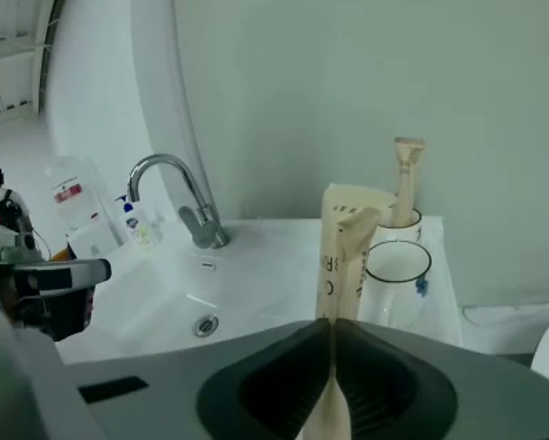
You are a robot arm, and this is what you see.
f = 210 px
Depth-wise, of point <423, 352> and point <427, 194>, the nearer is point <423, 352>.
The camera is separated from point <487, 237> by 34.2 centimeters.
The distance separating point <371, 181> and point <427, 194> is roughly 14.4 centimeters.
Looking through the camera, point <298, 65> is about 43.9 centimeters away.
